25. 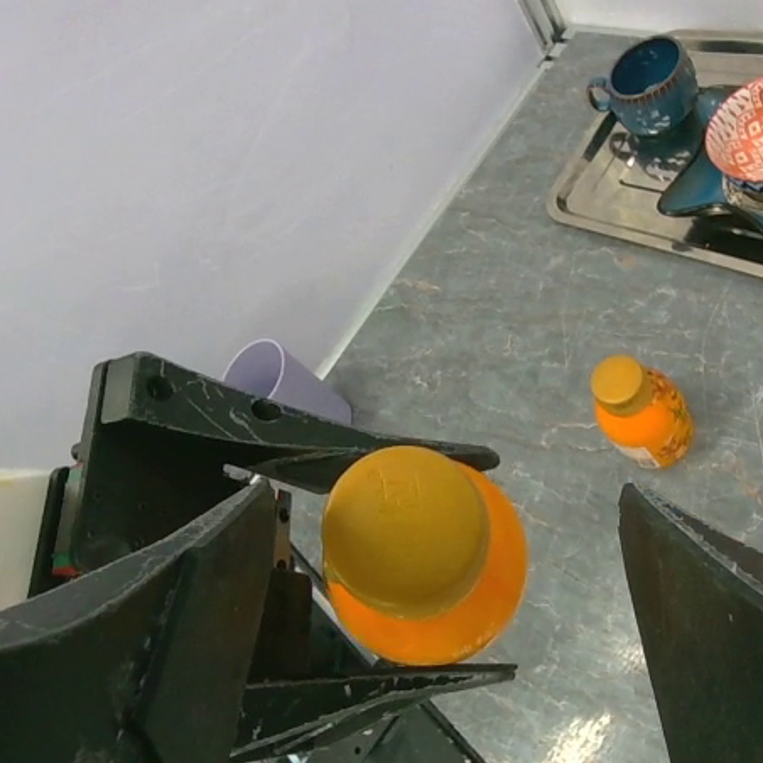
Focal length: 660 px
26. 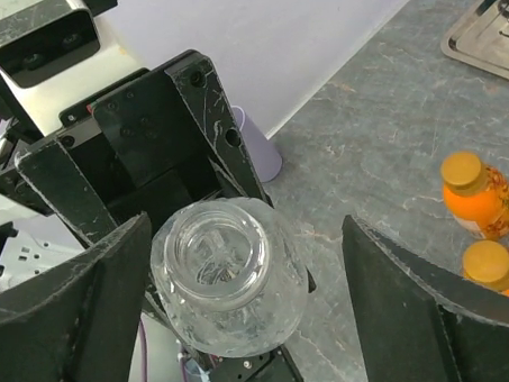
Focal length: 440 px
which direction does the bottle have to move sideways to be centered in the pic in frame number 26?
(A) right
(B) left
B
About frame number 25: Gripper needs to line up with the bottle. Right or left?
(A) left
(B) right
B
